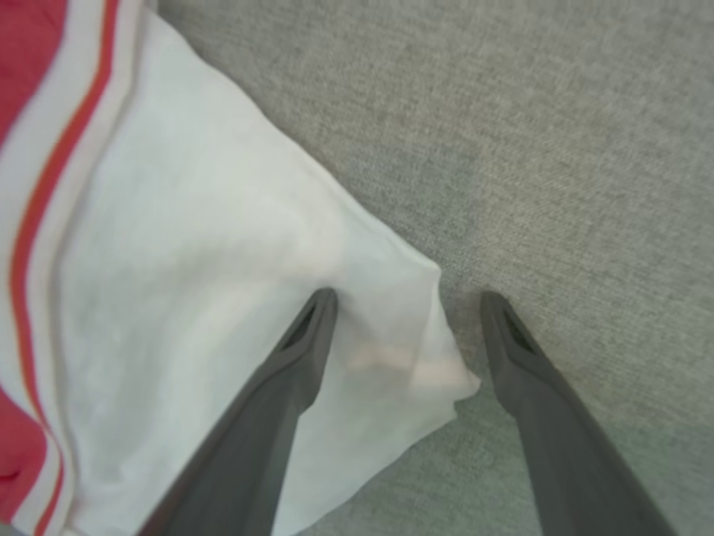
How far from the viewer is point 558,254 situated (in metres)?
0.086

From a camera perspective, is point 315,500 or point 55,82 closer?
point 55,82

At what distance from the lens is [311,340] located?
0.281 ft

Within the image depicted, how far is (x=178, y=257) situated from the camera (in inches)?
3.93

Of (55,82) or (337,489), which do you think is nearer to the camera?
(55,82)

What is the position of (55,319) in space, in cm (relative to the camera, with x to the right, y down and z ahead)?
(-8.3, 1.4, 10.6)

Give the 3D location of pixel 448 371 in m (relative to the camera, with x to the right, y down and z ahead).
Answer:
(0.025, 0.028, 0.097)

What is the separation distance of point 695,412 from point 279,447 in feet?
0.346

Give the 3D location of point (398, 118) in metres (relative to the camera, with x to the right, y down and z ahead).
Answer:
(0.010, -0.036, 0.087)

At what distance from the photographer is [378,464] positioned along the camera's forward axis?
10.9cm

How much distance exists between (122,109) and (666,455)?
0.551ft

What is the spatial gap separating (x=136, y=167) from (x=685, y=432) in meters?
0.160

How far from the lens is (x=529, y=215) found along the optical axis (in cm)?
8.5

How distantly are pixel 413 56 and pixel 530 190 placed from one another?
0.042 metres

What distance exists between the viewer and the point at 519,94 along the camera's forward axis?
81 millimetres

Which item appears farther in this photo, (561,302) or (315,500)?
(315,500)

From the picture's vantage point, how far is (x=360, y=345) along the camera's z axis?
0.101 meters

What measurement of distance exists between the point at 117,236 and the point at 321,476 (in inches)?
3.53

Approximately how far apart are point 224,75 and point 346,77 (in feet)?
0.102

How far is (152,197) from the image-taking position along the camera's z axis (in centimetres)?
9.7

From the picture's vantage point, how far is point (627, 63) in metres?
0.075
